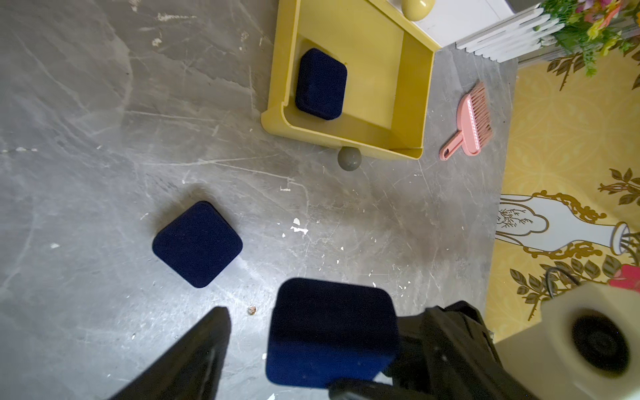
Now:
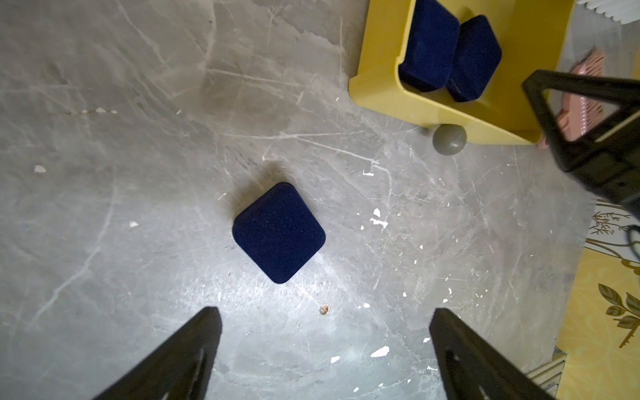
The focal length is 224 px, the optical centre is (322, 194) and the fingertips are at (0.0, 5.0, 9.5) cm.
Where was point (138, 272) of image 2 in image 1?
[60, 289]
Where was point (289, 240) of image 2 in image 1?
[206, 249]
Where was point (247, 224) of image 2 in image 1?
[165, 238]
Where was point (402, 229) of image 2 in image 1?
[322, 234]
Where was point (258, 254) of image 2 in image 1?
[177, 264]
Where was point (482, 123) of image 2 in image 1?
[368, 146]
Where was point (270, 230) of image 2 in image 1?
[187, 242]
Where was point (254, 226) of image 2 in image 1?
[171, 239]
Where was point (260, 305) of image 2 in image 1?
[186, 310]
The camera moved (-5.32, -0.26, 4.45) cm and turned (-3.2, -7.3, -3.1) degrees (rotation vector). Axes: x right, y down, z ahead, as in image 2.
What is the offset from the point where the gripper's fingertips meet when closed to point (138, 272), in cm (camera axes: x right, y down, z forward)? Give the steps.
Match in image 1: (60, 289)
Lens distortion: small
Corrected for the turn = (60, 289) rotated by (3.2, 7.3, 3.1) degrees = (119, 252)
Parallax in y = 252 - 272 = -20 px
Pixels from centre = 252 - 194 = 58 px
Depth = (focal length * move down - pixels from centre * move ahead) / parallax = (224 * (-0.26) - 58 * 4.45) / (-20) = (-58.24 - 258.1) / (-20) = -316.34 / (-20) = 15.8 cm
Right of the camera ≈ -13.0 cm
Down from the camera ≈ 5.2 cm
Offset = (right, down, depth) - fingertips = (-13.0, 5.2, 15.8) - (0.0, 5.0, 9.5) = (-13.0, 0.2, 6.3) cm
If I closed now, would that point be between the fingertips? no
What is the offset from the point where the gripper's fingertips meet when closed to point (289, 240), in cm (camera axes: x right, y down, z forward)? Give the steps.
Match in image 1: (206, 249)
Lens distortion: small
Corrected for the turn = (206, 249) rotated by (3.2, 7.3, 3.1) degrees = (239, 228)
Parallax in x = 239 - 289 = -50 px
Pixels from centre = 239 - 322 = -83 px
Depth = (focal length * move right - pixels from centre * move ahead) / parallax = (224 * (-5.32) - (-83) * 4.45) / (-50) = (-1191.68 - (-369.35)) / (-50) = -822.33 / (-50) = 16.4 cm
Right of the camera ≈ -2.4 cm
Down from the camera ≈ 3.2 cm
Offset = (right, down, depth) - fingertips = (-2.4, 3.2, 16.4) - (0.0, 5.0, 9.5) = (-2.4, -1.8, 6.9) cm
If I closed now, would that point be between the fingertips? no
